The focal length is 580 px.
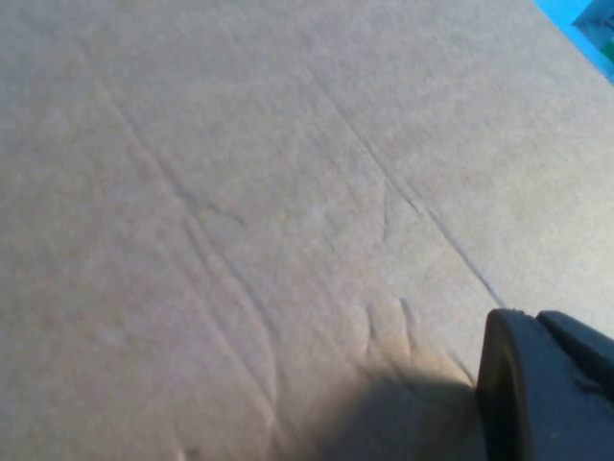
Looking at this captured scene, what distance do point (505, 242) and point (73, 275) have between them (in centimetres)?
10.2

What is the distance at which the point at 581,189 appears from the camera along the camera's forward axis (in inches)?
6.73

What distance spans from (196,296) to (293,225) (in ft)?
0.10

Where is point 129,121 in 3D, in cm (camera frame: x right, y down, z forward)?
(-3.8, -2.6, 13.1)

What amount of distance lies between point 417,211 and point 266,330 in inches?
2.08

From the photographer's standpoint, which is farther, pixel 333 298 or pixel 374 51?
pixel 374 51

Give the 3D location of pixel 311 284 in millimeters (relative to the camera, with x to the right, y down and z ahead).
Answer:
(2, 10, 126)

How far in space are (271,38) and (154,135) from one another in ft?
0.17

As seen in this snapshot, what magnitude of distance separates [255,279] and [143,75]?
5.8cm

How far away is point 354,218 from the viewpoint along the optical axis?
0.458 feet

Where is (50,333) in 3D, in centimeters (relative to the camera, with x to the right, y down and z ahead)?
(-4.4, 1.7, 10.4)

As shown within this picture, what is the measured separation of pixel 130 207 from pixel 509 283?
0.09 m

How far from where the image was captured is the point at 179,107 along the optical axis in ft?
0.46

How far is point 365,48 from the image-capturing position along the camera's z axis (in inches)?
6.94

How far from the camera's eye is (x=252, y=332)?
0.12 meters

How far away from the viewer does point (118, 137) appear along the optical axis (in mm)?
127

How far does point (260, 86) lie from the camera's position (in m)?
0.15

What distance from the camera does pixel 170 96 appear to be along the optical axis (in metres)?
0.14

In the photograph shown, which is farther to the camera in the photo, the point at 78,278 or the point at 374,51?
the point at 374,51

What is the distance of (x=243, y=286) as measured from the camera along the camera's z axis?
0.395 feet
